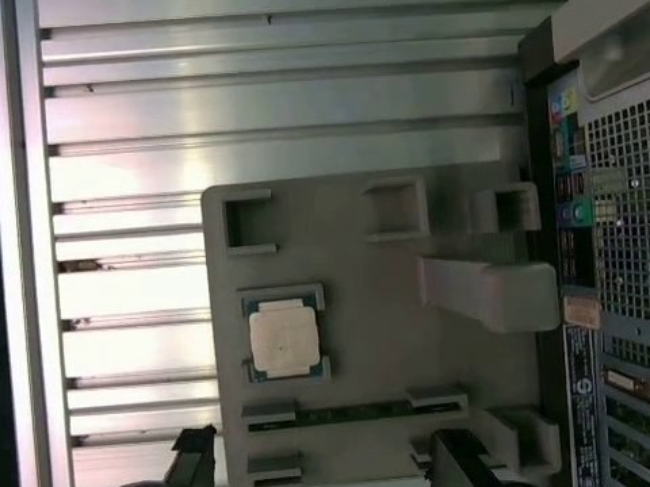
distance camera the point at (126, 7)
(in mm)
Answer: 353 mm
How far off is the cpu near (283, 336) from whoever took this picture, in mm?
Answer: 343 mm
So how far away from us is the point at (578, 341) in this picture, in mm?
Answer: 359 mm
